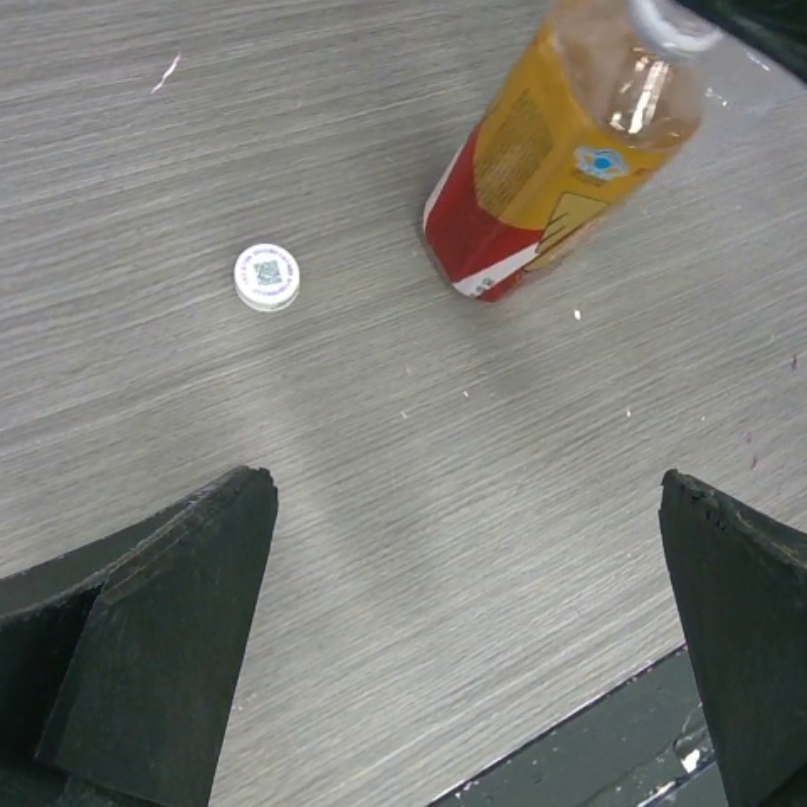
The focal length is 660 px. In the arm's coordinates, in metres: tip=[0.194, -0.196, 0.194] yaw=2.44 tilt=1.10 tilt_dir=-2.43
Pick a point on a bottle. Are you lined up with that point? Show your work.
Bottle: pixel (599, 105)
Spot straight below the gripper: (359, 515)
Error right in the picture ~ 0.051 m
Error up in the picture ~ 0.124 m
Picture right, in the arm's axes = (cos(yaw), sin(yaw)) = (cos(2.44), sin(2.44)) = (-0.764, 0.645)
Picture up, in the arm's axes = (-sin(yaw), cos(yaw)) = (-0.645, -0.764)
Move = error right * picture right + error up * picture up = 0.051 * (-0.764, 0.645) + 0.124 * (-0.645, -0.764) = (-0.119, -0.062) m
Goal = tip + move = (0.194, -0.196) + (-0.119, -0.062) = (0.075, -0.258) m
Distance to move = sqrt((-0.119)**2 + (-0.062)**2) = 0.134 m
Lined up (within 0.02 m)? 0.134 >= 0.02, so no
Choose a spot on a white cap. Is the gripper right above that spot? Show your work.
White cap: pixel (266, 269)
Spot straight below the gripper: (359, 515)
Error right in the picture ~ -0.049 m
Error up in the picture ~ 0.112 m
Picture right, in the arm's axes = (cos(yaw), sin(yaw)) = (cos(2.44), sin(2.44)) = (-0.764, 0.645)
Picture up, in the arm's axes = (-sin(yaw), cos(yaw)) = (-0.645, -0.764)
Move = error right * picture right + error up * picture up = -0.049 * (-0.764, 0.645) + 0.112 * (-0.645, -0.764) = (-0.035, -0.117) m
Goal = tip + move = (0.194, -0.196) + (-0.035, -0.117) = (0.159, -0.313) m
Distance to move = sqrt((-0.035)**2 + (-0.117)**2) = 0.122 m
Lined up (within 0.02 m)? 0.122 >= 0.02, so no
